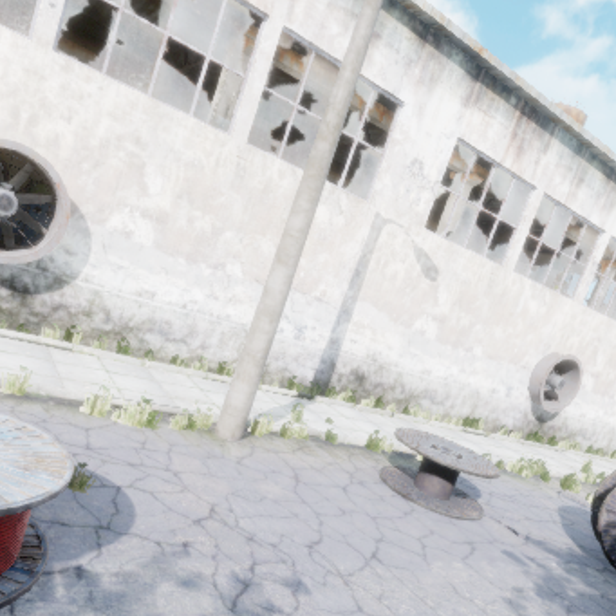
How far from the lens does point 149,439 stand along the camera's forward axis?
8609mm

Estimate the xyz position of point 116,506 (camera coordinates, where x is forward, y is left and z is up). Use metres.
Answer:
(6.30, 2.12, -2.24)

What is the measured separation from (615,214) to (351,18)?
39.8 feet

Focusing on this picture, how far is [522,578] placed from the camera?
795 cm

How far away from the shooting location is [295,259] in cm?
972

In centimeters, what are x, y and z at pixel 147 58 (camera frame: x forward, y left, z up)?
(2894, 741, 1137)

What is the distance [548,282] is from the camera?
42449 mm

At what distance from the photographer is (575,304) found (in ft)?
67.8

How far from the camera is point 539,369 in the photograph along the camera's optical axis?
66.3ft

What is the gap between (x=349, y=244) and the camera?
15.6m

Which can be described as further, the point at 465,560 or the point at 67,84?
the point at 67,84

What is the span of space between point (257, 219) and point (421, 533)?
334 inches

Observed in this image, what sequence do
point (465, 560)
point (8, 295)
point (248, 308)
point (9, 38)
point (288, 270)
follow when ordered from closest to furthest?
point (465, 560), point (288, 270), point (9, 38), point (8, 295), point (248, 308)

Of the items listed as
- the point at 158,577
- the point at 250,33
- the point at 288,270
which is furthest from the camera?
the point at 250,33

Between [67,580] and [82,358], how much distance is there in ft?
24.9

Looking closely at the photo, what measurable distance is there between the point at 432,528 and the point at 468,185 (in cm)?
1479

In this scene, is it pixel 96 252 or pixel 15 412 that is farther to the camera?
pixel 96 252

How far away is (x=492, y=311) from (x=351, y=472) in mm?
10329

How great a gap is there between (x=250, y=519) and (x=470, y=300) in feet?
42.2

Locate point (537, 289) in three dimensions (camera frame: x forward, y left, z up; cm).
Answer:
(1951, -782, 51)

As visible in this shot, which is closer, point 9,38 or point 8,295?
point 9,38

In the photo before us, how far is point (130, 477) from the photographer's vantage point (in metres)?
7.14

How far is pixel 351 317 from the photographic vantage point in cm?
1610
